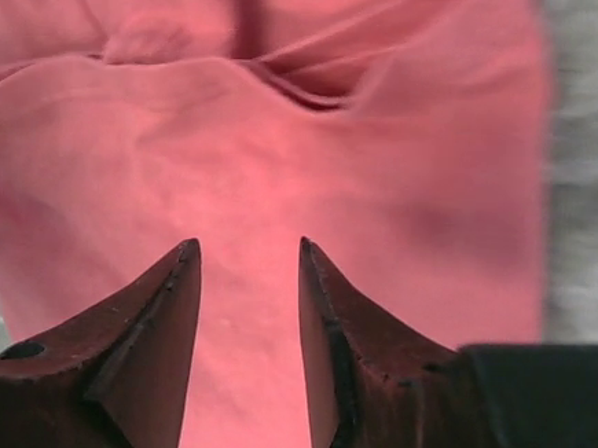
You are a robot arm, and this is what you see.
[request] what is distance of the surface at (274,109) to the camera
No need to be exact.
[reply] about 7in
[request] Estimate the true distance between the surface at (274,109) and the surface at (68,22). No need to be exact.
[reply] about 4in
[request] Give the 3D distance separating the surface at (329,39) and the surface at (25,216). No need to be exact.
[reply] about 7in
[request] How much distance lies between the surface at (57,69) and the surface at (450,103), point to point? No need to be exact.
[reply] about 6in
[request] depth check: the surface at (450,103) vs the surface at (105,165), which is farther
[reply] the surface at (105,165)
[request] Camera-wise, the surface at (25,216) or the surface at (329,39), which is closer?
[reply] the surface at (329,39)
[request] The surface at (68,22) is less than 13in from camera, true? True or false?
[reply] true
